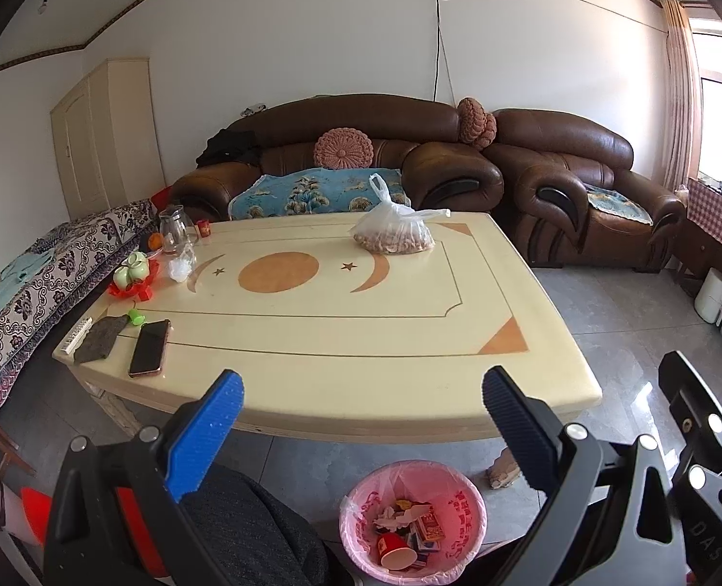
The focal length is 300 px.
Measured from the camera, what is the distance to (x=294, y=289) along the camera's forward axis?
65.3cm

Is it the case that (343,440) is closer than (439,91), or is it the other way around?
(343,440)

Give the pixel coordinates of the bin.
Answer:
(365,547)

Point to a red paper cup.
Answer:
(395, 550)

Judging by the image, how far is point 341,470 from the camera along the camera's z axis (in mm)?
732

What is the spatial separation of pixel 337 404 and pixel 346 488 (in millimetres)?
468

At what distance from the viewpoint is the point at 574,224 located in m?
1.305

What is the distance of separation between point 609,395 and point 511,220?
1.029 meters

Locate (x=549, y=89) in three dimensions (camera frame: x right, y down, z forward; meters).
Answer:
(1.442, -1.554, 1.521)

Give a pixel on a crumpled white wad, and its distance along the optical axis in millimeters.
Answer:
(181, 266), 692 millimeters

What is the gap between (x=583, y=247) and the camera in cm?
133.6

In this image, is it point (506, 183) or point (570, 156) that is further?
point (570, 156)

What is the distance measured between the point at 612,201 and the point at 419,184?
1242 millimetres

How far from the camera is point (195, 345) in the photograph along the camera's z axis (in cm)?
51.6

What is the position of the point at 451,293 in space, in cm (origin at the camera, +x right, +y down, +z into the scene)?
(18.8, 0.2, 60.1)

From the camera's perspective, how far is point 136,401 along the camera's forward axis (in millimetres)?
447

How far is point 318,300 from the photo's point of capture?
0.617 metres

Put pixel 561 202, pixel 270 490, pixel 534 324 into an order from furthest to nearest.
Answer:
pixel 561 202, pixel 270 490, pixel 534 324

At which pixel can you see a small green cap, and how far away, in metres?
(136, 316), 0.565 metres

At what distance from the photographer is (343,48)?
5.262 ft

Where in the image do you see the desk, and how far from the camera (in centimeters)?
[413,374], 44.4 centimeters

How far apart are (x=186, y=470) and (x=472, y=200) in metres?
1.454
